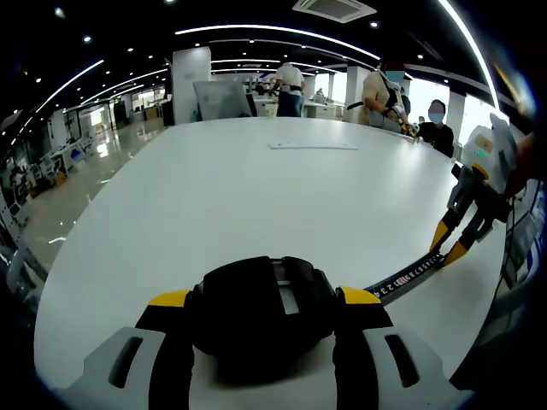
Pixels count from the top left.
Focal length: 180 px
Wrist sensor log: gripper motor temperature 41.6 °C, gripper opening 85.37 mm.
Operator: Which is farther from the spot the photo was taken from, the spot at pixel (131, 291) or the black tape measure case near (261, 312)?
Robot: The farther one is the spot at pixel (131, 291).
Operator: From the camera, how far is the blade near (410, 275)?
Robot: The camera is 15.5 centimeters from the blade near (410, 275).
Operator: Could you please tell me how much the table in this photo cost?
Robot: I'm afraid I can't tell the table's price from a photo.
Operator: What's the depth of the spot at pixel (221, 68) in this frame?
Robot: Roughly 488.6 centimeters from the viewpoint.
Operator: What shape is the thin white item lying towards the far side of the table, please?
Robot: A long, narrow strip
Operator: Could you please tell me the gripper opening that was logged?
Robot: 85.37 mm
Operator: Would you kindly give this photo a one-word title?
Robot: Workspace
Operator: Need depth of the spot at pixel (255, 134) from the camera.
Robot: Depth: 62.9 centimeters.
